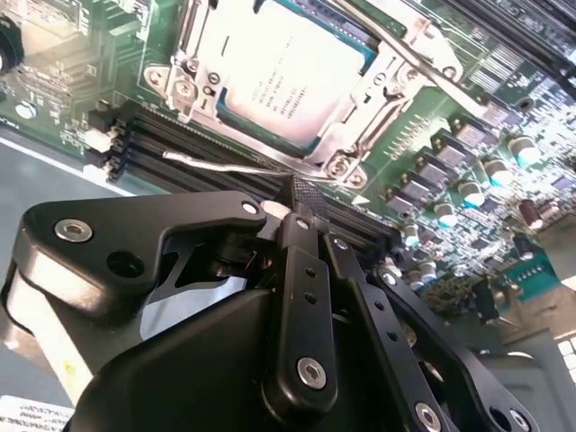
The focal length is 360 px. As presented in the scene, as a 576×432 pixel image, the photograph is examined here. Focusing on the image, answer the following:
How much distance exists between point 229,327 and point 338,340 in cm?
2.8

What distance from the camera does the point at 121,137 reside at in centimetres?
14.8

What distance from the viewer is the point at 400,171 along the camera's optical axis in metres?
0.155

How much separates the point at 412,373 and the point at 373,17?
10.4cm

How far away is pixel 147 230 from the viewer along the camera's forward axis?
8.0cm

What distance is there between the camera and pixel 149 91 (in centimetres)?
14.5

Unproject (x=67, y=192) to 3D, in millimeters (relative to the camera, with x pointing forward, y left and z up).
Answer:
(165, 103, 11)

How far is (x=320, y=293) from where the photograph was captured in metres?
0.086

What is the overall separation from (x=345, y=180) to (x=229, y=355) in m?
0.109

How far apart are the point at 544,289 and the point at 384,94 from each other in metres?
0.134

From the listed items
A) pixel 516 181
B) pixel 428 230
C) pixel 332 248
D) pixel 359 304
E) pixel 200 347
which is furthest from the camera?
pixel 428 230

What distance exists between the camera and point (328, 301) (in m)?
0.085

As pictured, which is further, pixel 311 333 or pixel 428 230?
pixel 428 230

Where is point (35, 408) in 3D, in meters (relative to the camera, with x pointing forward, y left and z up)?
(0.114, 0.082, -0.063)

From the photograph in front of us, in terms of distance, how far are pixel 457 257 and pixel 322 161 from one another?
95 millimetres

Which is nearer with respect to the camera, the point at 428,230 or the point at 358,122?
the point at 358,122

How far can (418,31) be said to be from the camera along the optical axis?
0.376ft

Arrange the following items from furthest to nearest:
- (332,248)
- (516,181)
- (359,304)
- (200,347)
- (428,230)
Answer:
(428,230) > (516,181) > (332,248) > (359,304) > (200,347)

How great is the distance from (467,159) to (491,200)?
2.7cm

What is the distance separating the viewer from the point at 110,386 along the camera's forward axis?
0.052m

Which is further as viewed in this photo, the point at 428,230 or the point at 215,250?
the point at 428,230

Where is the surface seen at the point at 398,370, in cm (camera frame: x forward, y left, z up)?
(7.3, -2.3, -3.2)

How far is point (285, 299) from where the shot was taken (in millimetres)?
79
